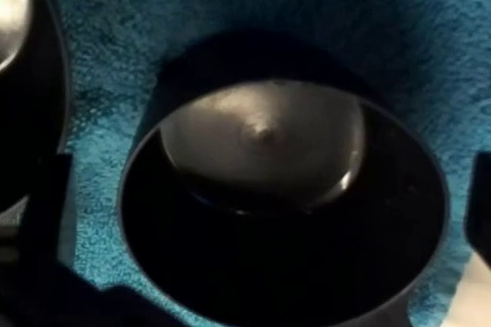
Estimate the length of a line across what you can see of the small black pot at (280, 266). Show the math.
Actual size ≈ 8.3 cm
Opposite edges: (133, 148), (444, 229)
Size in pixels = √((444 − 133)² + (229 − 148)²) = 321 px
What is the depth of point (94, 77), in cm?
20.5
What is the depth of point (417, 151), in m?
0.19
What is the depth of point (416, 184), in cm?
19.5
